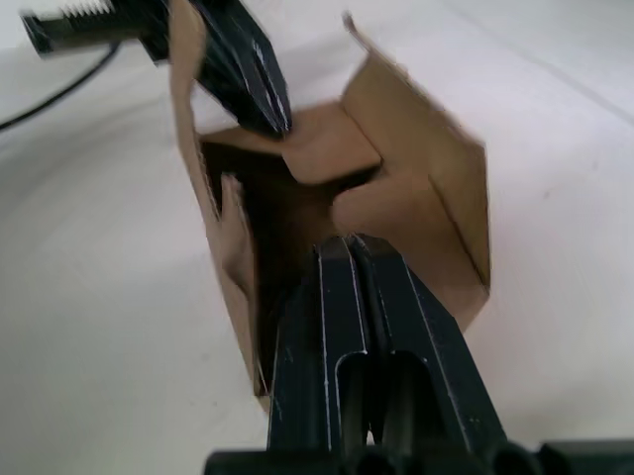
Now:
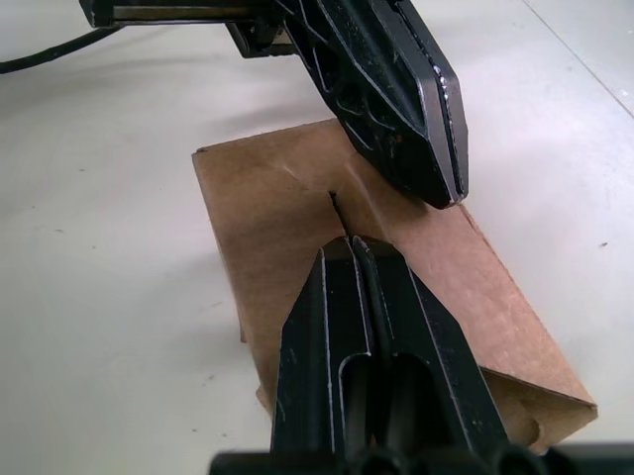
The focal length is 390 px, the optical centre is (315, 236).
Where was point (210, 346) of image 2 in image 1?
[203, 331]
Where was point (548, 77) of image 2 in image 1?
[481, 68]
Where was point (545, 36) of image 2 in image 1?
[476, 36]
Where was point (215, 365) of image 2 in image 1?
[208, 345]
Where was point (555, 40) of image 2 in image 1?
[486, 37]
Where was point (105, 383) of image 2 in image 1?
[124, 371]
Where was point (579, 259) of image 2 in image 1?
[521, 211]
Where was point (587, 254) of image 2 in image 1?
[529, 205]
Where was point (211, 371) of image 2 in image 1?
[205, 350]
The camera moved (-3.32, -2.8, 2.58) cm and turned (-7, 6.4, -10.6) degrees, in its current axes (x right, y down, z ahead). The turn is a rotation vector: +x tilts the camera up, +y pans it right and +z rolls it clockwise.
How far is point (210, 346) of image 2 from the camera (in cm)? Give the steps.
Match in image 1: (203, 331)
Lens distortion: small
Corrected for the turn = (203, 331) rotated by (7, -6.4, 10.6) degrees = (145, 258)
Parallax in y = 258 - 346 = -88 px
Pixels from centre = 258 - 236 = 22 px
Depth = (focal length * move down - pixels from centre * move ahead) / parallax = (390 * (-2.8) - 22 * 2.58) / (-88) = (-1092 - 56.76) / (-88) = -1148.76 / (-88) = 13.1 cm
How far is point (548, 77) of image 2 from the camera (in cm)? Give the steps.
Match in image 1: (481, 68)
Lens distortion: small
Corrected for the turn = (481, 68) rotated by (7, -6.4, 10.6) degrees = (472, 48)
Parallax in x = 472 - 548 = -76 px
Pixels from centre = 472 - 315 = 157 px
Depth = (focal length * move right - pixels from centre * move ahead) / parallax = (390 * (-3.32) - 157 * 2.58) / (-76) = (-1294.8 - 405.06) / (-76) = -1699.86 / (-76) = 22.4 cm
